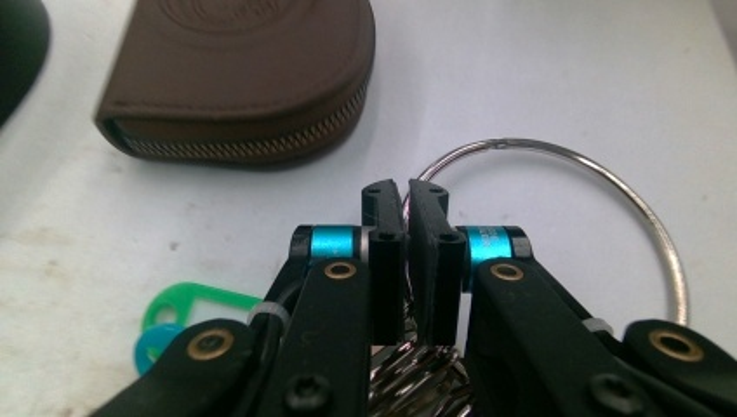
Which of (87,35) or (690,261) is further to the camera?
(87,35)

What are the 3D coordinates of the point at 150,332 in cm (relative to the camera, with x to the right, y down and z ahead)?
(-5.9, 3.4, 10.1)

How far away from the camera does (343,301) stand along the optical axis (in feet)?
0.198

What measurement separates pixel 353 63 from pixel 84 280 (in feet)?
0.340

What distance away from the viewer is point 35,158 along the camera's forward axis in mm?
130

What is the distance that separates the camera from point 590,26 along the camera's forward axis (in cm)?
16.9

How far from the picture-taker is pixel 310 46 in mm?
118

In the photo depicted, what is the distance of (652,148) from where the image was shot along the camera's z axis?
0.139 metres

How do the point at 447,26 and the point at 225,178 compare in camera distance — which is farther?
the point at 447,26

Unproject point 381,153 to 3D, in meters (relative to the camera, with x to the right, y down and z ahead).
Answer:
(0.004, -0.019, 0.134)

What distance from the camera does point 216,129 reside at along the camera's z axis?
0.109m

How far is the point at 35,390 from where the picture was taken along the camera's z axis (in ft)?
0.320

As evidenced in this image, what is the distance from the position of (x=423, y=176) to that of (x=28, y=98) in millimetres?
152

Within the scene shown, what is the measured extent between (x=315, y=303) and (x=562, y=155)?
0.114 meters

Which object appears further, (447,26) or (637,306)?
(447,26)

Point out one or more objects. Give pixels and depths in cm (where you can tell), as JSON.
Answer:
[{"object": "green tag", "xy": [186, 304], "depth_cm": 10.8}, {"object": "large wire key ring", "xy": [609, 183]}]

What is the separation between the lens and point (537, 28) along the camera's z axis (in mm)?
168

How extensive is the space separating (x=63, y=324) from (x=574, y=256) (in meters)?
0.152
